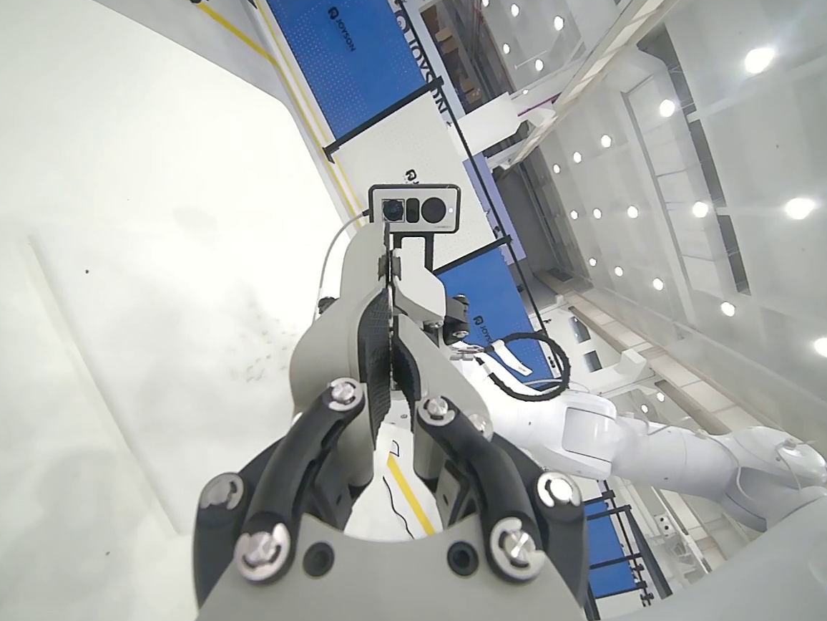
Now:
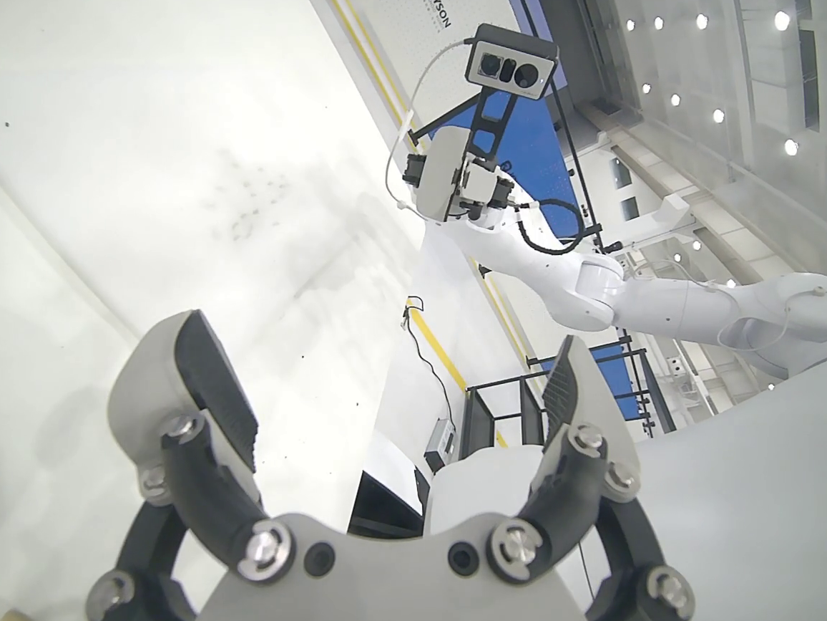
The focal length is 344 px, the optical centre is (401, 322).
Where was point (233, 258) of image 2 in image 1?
[243, 398]
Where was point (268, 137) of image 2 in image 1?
[287, 294]
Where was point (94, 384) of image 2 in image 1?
[95, 519]
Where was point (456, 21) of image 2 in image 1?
hidden
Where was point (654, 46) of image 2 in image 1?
[595, 230]
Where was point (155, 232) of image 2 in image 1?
[183, 371]
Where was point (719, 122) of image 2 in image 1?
[659, 289]
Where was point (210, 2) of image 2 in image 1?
[258, 192]
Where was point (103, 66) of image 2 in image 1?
[171, 234]
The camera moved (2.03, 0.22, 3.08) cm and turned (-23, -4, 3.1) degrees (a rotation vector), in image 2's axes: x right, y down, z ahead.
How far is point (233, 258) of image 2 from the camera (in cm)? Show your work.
In image 1: (243, 398)
Lens distortion: small
Corrected for the turn = (243, 398) rotated by (23, 4, -3.1) degrees = (273, 265)
Disparity in x = 273 - 233 = 40 px
Pixels from centre = 273 - 401 = -128 px
Depth = (focal length * move right - pixels from centre * move ahead) / disparity = (344 * 2.03 - (-128) * 3.08) / 40 = (698.32 - (-394.24)) / 40 = 1092.56 / 40 = 27.3 cm
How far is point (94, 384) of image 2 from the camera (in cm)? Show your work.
In image 1: (95, 519)
Lens distortion: too large to triangulate
Depth: about 17.0 cm
